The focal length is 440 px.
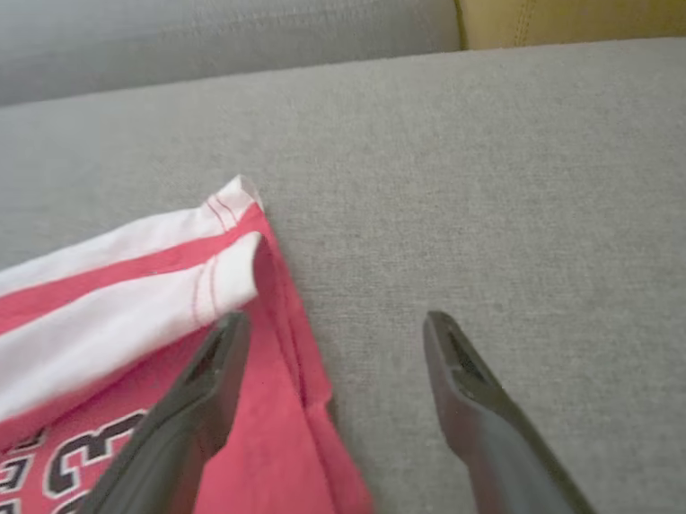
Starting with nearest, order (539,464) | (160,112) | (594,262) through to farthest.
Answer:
(539,464), (594,262), (160,112)

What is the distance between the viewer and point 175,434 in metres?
0.071

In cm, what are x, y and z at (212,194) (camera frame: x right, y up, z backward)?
(-5.8, 2.8, -19.8)

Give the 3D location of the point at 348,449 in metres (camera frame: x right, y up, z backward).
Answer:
(0.002, -0.057, -0.128)

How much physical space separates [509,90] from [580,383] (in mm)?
154

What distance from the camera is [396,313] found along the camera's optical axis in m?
0.153

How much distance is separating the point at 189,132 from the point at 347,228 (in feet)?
0.371

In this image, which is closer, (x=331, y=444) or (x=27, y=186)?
(x=331, y=444)

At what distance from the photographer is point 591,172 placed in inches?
7.36

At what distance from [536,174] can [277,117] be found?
0.421 feet

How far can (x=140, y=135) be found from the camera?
0.238m

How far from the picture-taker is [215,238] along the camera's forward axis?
0.173 meters

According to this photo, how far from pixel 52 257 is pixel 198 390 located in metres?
0.131

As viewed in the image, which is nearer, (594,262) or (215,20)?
(594,262)

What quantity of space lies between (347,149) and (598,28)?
0.874ft

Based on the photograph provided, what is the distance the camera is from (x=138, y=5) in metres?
0.390

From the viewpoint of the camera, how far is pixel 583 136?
0.202 metres

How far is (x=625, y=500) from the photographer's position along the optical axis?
11.5 centimetres

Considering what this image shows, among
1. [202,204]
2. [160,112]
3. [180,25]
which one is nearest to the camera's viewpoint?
[202,204]

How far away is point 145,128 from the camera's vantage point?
0.242 meters

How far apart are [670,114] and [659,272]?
0.096 metres

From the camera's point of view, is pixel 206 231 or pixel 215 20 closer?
pixel 206 231

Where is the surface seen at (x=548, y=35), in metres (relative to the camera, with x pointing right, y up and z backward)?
(0.159, 0.172, -0.357)
